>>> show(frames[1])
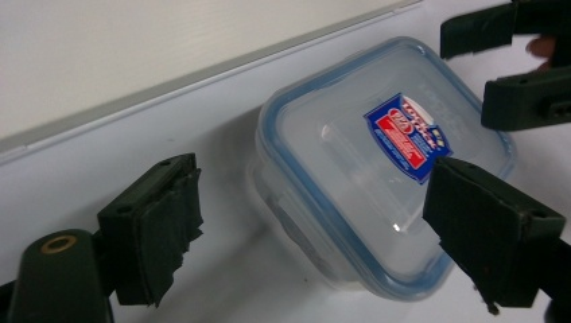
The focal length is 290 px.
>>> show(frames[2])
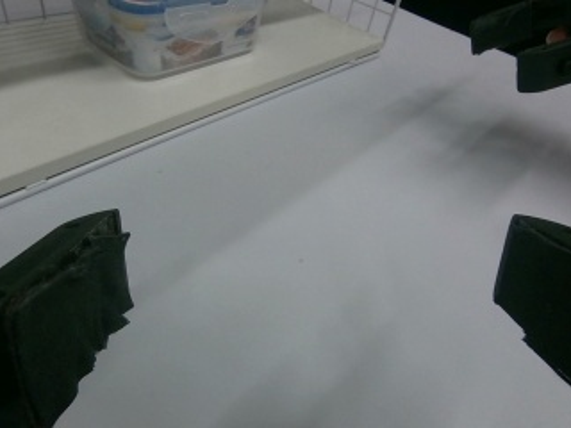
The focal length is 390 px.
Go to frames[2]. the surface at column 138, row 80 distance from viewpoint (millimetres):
251
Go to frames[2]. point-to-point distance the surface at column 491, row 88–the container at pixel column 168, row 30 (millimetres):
319
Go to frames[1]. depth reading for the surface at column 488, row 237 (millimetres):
70
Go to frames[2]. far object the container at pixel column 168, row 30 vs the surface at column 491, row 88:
surface at column 491, row 88
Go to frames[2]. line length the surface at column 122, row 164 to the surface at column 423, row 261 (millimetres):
173
